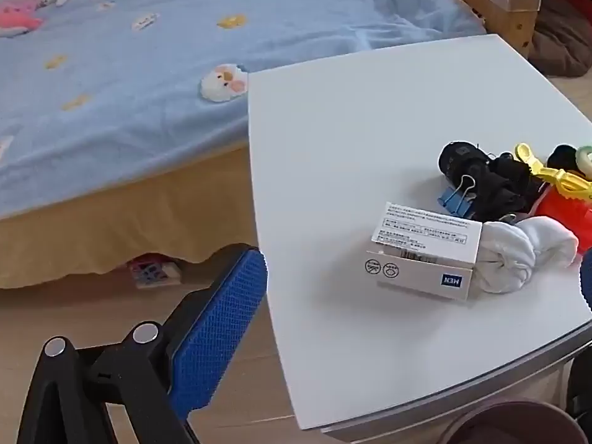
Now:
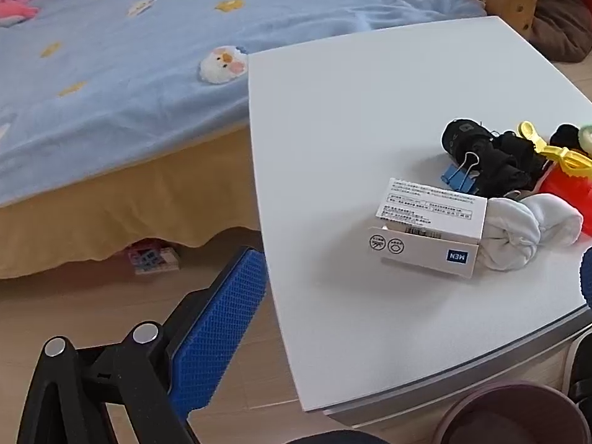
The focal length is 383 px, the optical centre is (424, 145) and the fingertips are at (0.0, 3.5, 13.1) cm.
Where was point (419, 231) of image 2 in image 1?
[414, 256]
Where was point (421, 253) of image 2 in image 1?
[416, 278]
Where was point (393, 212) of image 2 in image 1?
[388, 237]
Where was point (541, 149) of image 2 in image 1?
[537, 171]
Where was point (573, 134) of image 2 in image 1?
[570, 155]
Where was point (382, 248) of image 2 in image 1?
[377, 273]
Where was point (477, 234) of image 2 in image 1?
[471, 258]
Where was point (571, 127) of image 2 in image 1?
[569, 148]
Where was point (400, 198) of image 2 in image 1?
[395, 222]
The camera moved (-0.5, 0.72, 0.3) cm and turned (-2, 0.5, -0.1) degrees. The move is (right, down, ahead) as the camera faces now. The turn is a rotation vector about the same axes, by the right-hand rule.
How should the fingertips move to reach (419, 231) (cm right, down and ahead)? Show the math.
Match in image 1: (414, 256)
Lens distortion: too large to triangulate
Depth by eye ~ 22.4 cm
Right of the camera = (x - centre x) * depth / focal length = (419 - 424) * 22.4 / 383 = -0.3 cm
Down from the camera = (y - centre y) * depth / focal length = (231 - 145) * 22.4 / 383 = 5.0 cm
From the fingertips = (right, down, depth) - fingertips = (-0.3, 5.0, 22.4) - (0.0, 3.5, 13.1) = (-0.3, 1.5, 9.3) cm
Would the fingertips close on that exact spot? no
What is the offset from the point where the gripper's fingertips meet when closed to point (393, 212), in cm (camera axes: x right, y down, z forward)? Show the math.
Match in image 1: (388, 237)
Lens distortion: too large to triangulate
Depth by eye ~ 22.8 cm
Right of the camera = (x - centre x) * depth / focal length = (393 - 424) * 22.8 / 383 = -1.8 cm
Down from the camera = (y - centre y) * depth / focal length = (212 - 145) * 22.8 / 383 = 4.0 cm
From the fingertips = (right, down, depth) - fingertips = (-1.8, 4.0, 22.8) - (0.0, 3.5, 13.1) = (-1.8, 0.5, 9.7) cm
Would the fingertips close on that exact spot? no
